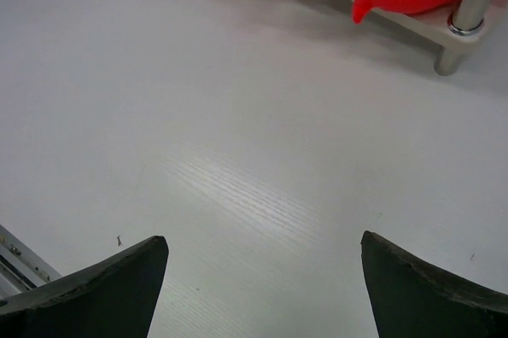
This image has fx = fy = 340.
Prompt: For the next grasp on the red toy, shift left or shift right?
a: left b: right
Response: b

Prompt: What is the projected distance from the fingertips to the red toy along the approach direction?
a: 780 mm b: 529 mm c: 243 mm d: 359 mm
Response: c

